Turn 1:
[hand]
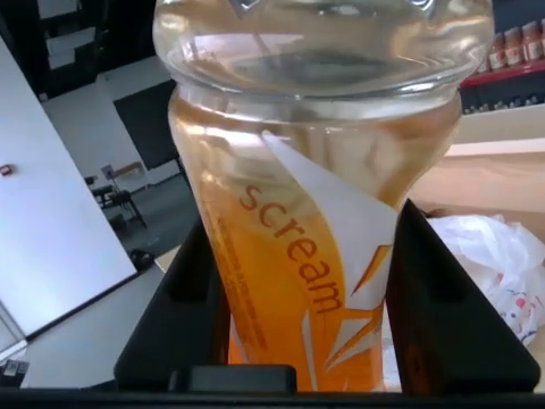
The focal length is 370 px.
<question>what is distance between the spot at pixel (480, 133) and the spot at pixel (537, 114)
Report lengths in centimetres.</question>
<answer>7</answer>
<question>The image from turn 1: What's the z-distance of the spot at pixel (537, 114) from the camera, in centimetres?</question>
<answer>49</answer>
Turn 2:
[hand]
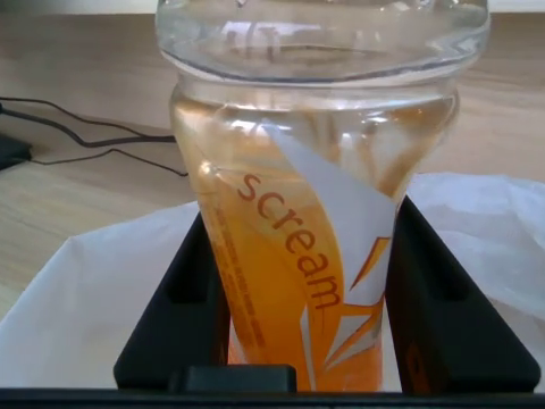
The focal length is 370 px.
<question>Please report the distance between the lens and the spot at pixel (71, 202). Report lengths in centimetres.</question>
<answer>29</answer>
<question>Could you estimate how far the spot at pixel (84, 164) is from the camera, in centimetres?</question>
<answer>35</answer>
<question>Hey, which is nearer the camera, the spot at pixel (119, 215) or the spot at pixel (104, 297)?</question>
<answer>spot at pixel (104, 297)</answer>
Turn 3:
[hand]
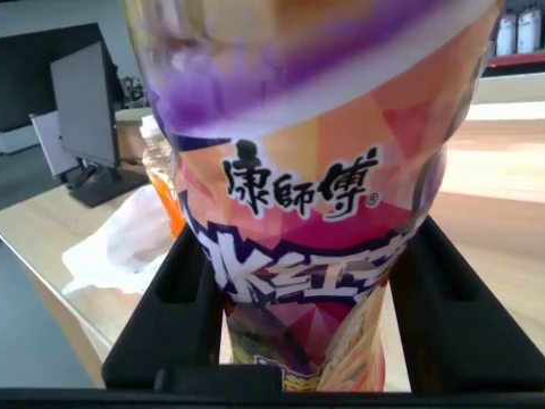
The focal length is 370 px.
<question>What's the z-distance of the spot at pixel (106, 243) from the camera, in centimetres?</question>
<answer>58</answer>
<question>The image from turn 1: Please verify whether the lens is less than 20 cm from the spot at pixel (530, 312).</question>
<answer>no</answer>
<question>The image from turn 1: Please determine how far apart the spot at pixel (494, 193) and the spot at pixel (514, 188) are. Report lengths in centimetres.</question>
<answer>4</answer>
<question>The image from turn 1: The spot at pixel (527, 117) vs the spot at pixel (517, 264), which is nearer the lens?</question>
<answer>spot at pixel (517, 264)</answer>
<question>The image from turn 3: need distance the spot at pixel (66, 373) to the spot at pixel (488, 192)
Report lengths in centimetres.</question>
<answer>204</answer>
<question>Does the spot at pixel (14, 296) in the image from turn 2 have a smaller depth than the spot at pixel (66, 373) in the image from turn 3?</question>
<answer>yes</answer>
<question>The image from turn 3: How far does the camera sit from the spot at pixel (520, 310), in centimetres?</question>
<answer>35</answer>
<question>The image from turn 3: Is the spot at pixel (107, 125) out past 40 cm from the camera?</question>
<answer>yes</answer>
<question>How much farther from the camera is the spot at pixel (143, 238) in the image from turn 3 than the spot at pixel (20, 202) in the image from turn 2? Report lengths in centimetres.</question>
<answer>32</answer>
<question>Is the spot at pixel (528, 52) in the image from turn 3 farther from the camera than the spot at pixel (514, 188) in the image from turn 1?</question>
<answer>yes</answer>
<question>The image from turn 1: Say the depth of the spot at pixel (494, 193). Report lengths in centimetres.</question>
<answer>61</answer>
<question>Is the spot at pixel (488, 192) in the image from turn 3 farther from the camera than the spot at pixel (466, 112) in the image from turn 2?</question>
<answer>yes</answer>
